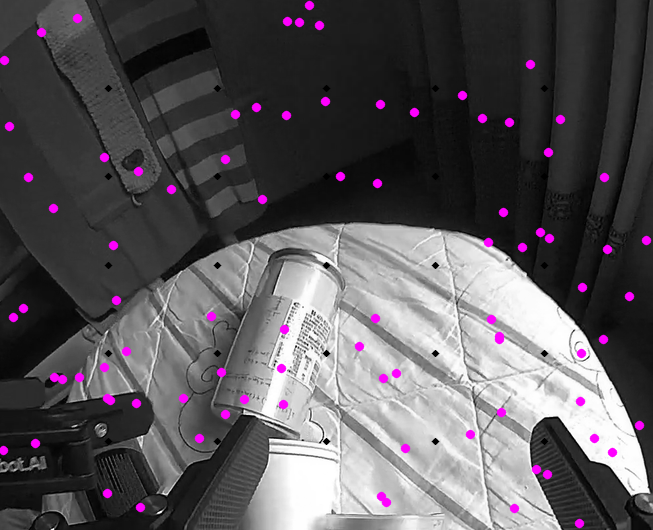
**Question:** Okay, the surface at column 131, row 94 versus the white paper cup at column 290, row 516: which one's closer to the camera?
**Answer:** white paper cup at column 290, row 516

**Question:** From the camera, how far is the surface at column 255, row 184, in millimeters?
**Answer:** 1084

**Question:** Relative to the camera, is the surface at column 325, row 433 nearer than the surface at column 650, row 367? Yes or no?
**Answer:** yes

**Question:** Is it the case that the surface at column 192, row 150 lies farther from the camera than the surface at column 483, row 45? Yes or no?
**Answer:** yes

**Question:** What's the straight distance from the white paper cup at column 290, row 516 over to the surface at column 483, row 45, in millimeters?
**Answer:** 888

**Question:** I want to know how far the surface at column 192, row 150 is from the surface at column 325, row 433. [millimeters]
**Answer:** 849

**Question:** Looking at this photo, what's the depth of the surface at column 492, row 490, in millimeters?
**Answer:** 212

